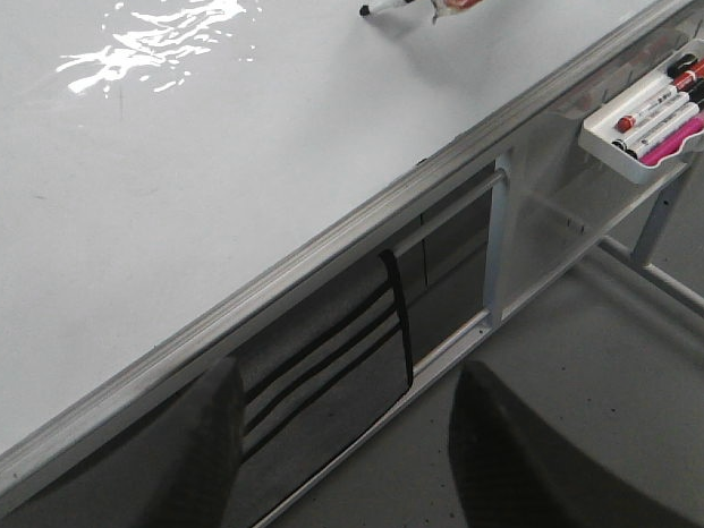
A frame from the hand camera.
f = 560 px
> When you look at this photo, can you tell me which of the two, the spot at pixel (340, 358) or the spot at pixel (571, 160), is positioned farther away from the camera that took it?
The spot at pixel (571, 160)
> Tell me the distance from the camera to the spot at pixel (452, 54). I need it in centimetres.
36.8 centimetres
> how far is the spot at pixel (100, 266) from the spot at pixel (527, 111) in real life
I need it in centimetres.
30.3 centimetres
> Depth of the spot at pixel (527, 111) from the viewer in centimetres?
40.4 centimetres
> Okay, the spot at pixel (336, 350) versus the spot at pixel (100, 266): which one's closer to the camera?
The spot at pixel (100, 266)
